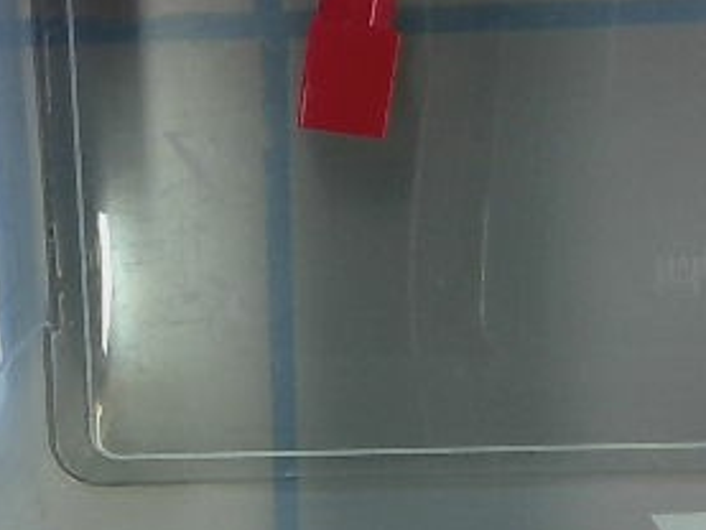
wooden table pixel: can't see any wooden table
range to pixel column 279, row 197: 454 millimeters
